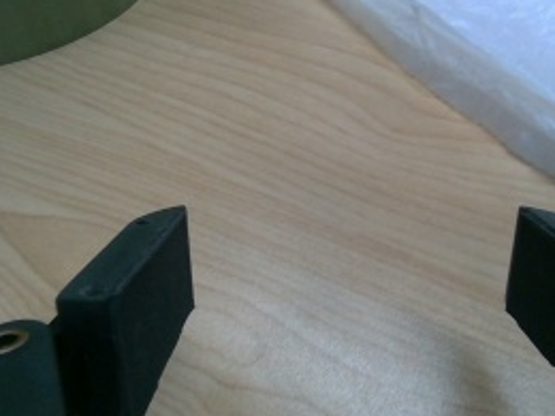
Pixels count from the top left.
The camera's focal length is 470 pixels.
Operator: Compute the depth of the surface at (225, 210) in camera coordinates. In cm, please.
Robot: 15.1 cm
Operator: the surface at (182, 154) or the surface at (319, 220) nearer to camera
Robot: the surface at (319, 220)
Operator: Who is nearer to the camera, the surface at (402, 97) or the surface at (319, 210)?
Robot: the surface at (319, 210)
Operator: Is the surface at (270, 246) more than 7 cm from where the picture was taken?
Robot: yep
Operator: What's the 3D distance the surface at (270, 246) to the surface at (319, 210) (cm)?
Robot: 2.0 cm
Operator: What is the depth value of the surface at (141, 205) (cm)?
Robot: 15.5 cm
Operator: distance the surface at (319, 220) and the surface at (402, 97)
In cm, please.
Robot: 6.9 cm
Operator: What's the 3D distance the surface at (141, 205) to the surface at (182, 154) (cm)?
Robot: 2.5 cm
